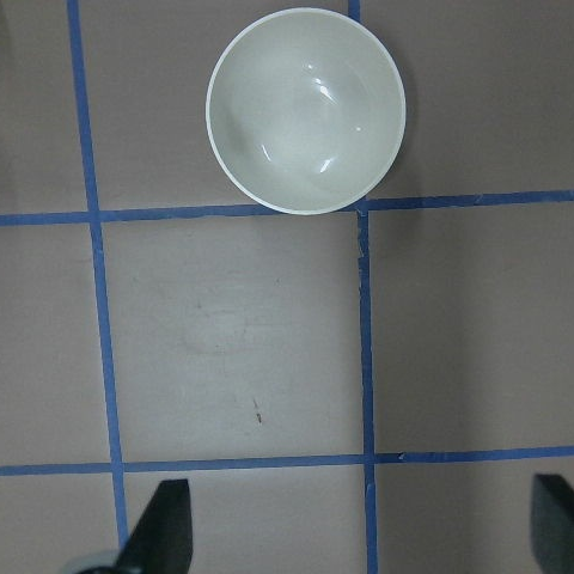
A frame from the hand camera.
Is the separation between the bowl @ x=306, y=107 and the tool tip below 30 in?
Yes

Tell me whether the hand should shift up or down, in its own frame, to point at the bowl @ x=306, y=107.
Up

